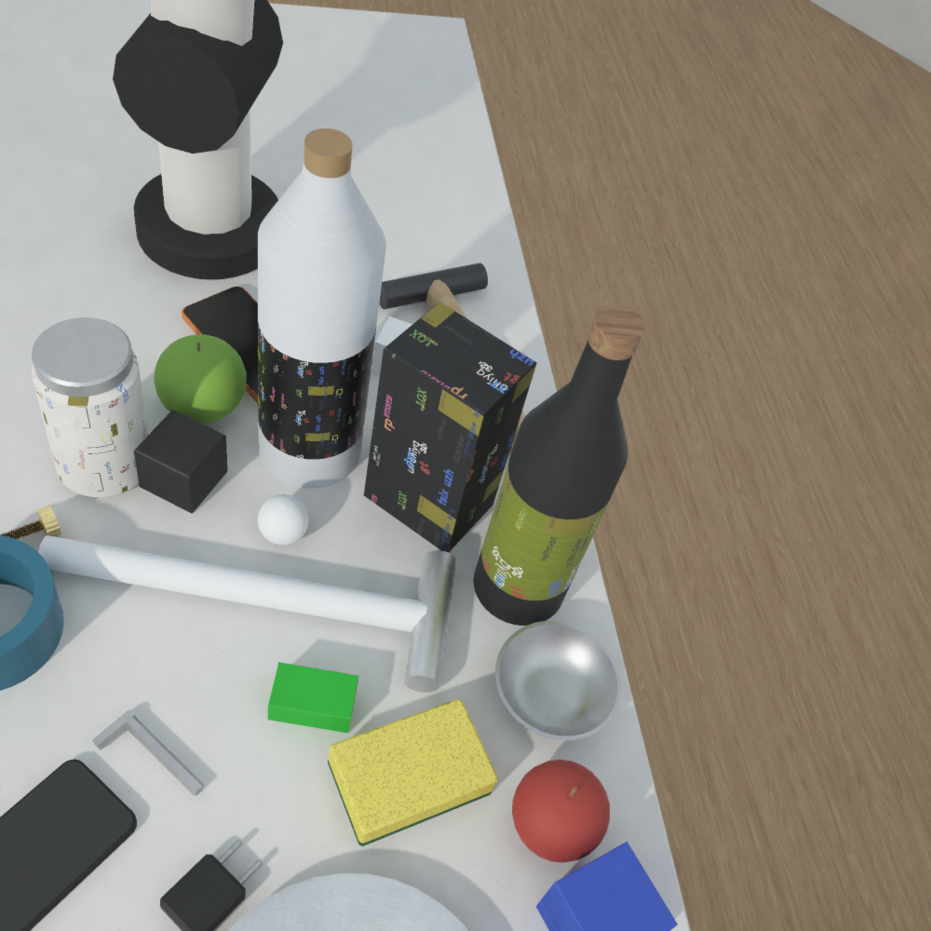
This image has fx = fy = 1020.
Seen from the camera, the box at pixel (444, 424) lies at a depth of 29.0 in.
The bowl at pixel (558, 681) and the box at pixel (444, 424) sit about 8.6 in from each other.
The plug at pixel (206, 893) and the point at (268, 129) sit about 32.4 in from each other.
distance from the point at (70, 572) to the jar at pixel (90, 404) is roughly 5.2 in
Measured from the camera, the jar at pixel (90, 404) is 28.9 in away.
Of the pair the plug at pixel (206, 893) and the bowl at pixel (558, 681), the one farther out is the bowl.
